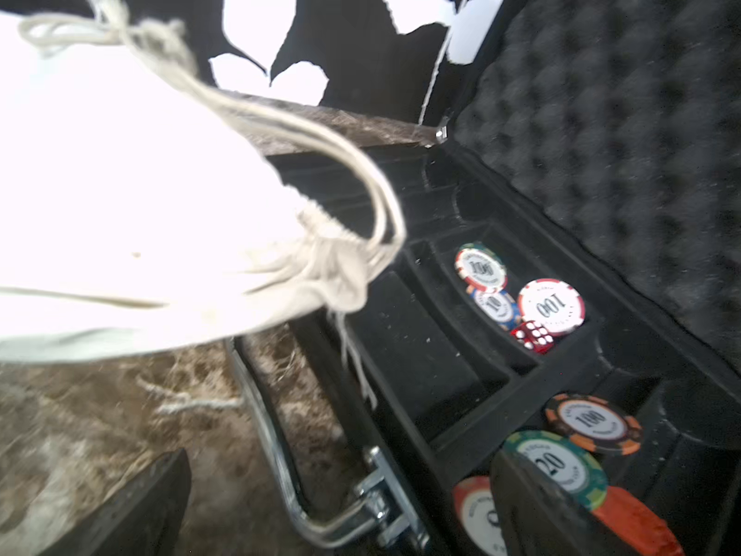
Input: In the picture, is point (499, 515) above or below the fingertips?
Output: below
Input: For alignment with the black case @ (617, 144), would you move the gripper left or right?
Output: right
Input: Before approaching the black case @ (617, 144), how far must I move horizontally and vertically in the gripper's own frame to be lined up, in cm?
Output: 18.9 to the right, 7.4 up
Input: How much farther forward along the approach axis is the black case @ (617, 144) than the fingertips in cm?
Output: 16.7
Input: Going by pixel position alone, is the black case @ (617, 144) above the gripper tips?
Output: yes
